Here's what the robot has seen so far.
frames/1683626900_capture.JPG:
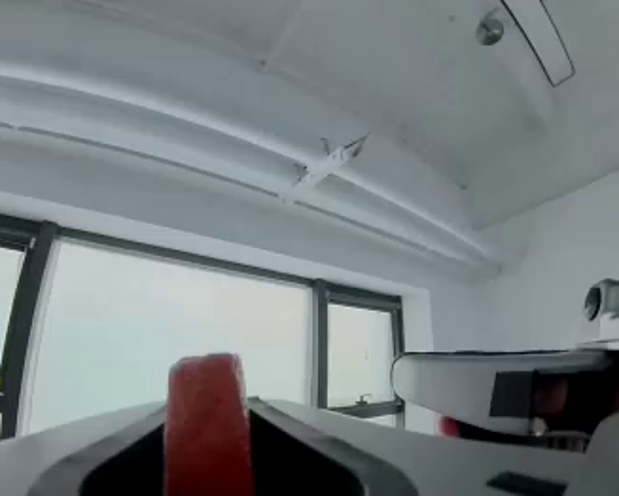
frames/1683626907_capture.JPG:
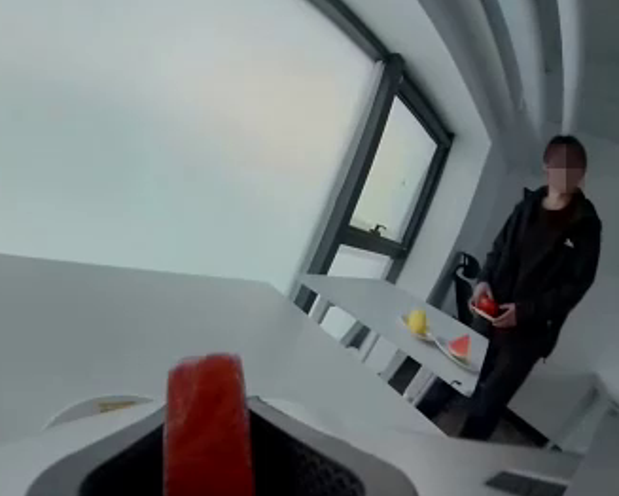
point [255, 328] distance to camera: 1.6 feet.
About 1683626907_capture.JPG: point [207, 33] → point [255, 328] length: 2.8 feet.
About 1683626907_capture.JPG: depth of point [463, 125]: 5.7 feet.
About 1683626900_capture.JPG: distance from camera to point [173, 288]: 4.5 feet.
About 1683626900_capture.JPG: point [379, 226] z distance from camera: 5.6 feet.
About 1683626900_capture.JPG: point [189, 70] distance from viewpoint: 4.6 feet.
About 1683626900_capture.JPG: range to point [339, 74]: 6.5 feet.
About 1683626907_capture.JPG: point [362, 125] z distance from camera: 4.3 feet.
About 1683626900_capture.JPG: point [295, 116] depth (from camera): 6.0 feet.
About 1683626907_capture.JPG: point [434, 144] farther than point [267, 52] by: 3.4 feet.
